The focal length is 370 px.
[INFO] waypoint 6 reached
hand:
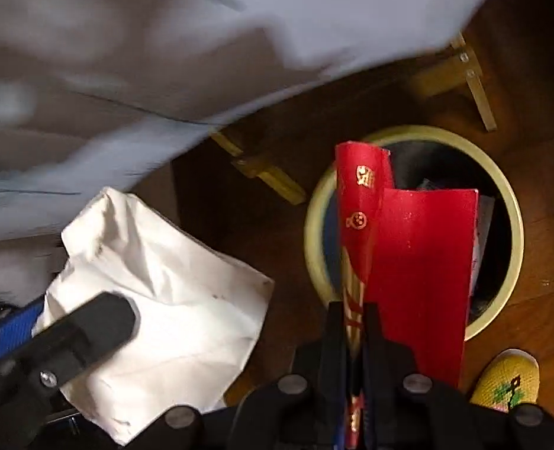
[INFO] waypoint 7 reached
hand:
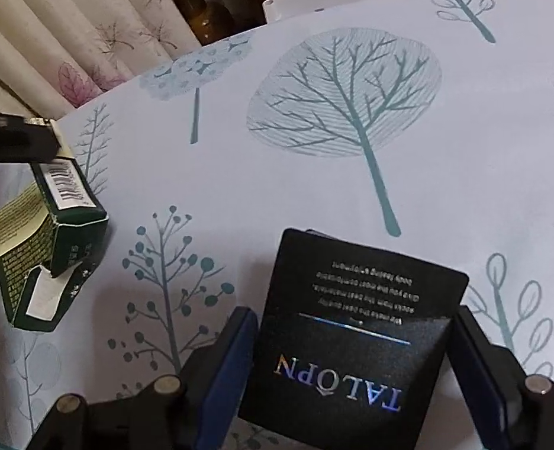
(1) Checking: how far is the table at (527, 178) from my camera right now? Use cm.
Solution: 12.1
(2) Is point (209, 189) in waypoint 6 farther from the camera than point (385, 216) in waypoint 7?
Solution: yes
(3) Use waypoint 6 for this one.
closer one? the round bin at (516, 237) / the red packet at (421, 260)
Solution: red packet
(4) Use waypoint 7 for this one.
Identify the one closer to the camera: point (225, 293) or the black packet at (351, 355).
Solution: black packet at (351, 355)
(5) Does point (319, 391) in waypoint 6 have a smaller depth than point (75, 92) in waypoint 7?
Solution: yes
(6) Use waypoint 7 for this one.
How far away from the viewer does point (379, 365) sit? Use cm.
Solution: 9.8
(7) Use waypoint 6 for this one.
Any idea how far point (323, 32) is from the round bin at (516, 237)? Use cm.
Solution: 27.1
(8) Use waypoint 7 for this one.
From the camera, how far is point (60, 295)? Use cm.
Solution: 16.5
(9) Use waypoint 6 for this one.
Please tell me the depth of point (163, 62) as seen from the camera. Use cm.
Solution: 11.4
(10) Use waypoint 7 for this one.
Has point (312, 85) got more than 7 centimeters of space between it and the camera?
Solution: yes
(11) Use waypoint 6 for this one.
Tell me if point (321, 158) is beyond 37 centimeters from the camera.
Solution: yes
